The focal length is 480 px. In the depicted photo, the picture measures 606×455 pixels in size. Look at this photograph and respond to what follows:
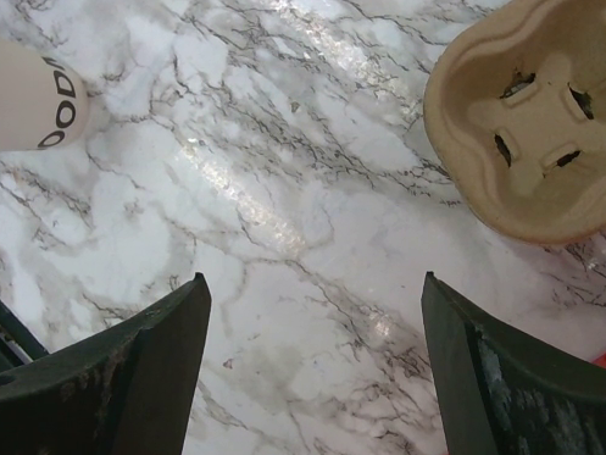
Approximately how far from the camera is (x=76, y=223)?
1.216 feet

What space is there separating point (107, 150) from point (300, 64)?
0.512ft

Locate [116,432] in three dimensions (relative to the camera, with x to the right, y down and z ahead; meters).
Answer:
(-0.033, 0.037, 0.087)

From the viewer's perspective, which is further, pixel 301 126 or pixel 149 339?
pixel 301 126

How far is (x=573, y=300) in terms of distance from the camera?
27.0 centimetres

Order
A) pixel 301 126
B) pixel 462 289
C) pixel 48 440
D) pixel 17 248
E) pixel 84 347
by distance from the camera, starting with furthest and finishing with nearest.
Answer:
pixel 17 248 > pixel 301 126 > pixel 462 289 > pixel 84 347 > pixel 48 440

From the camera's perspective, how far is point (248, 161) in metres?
0.323

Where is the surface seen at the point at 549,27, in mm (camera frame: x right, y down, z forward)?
(112, -91, 209)

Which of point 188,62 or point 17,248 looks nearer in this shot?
point 188,62

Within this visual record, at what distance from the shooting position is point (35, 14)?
362 mm

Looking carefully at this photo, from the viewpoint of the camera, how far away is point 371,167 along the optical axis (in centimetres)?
29.9

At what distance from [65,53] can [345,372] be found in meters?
0.304

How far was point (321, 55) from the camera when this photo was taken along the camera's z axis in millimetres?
301

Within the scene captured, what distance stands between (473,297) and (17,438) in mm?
267

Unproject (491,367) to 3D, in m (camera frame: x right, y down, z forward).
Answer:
(0.034, 0.025, 0.084)

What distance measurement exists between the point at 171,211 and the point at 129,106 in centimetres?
8.0

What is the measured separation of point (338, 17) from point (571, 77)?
141mm

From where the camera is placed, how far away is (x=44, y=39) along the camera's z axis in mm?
362

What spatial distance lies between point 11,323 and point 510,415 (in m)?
0.427

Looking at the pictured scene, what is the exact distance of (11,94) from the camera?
28.6cm

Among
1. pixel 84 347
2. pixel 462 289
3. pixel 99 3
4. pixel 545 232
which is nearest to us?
pixel 84 347

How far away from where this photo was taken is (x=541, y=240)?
204 mm

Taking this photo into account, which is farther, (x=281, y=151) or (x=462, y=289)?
(x=281, y=151)
